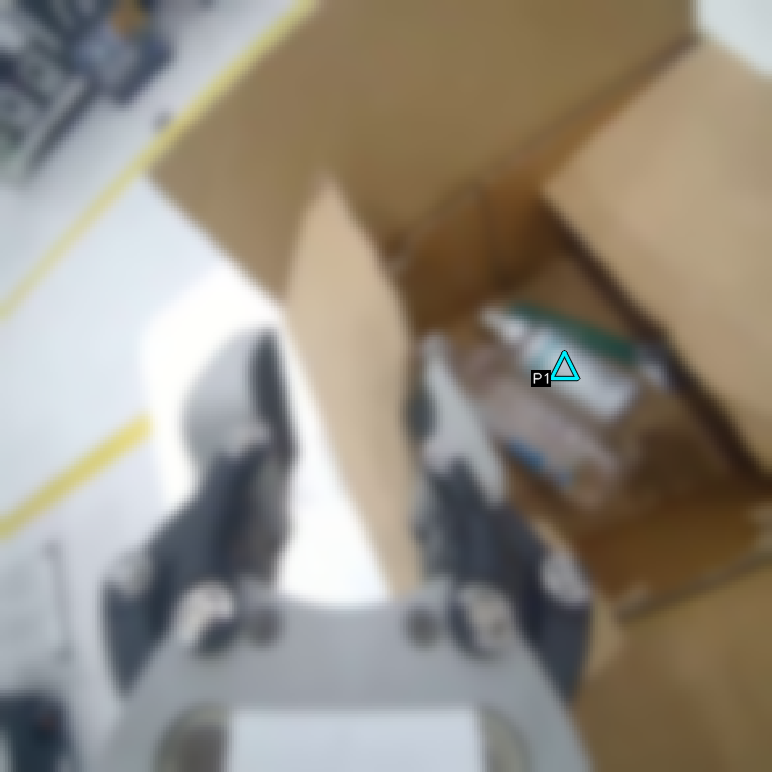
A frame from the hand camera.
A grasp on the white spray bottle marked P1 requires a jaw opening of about four centimetres.
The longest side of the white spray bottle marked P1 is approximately thirteen centimetres.
